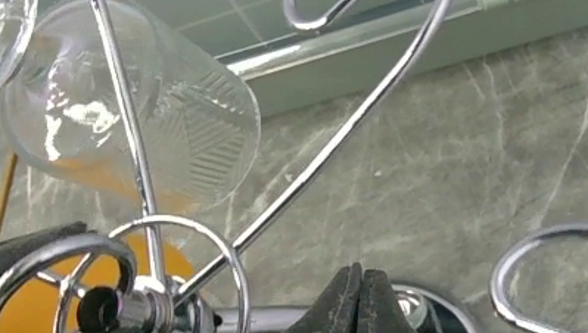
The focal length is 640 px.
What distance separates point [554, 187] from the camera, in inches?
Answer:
17.8 inches
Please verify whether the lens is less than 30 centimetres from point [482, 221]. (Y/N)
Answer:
N
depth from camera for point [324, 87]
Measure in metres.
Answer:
0.504 metres
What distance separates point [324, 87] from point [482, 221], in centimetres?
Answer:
16.0 centimetres
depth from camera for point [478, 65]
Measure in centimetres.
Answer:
50.9 centimetres
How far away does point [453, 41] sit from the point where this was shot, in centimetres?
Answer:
45.9 centimetres
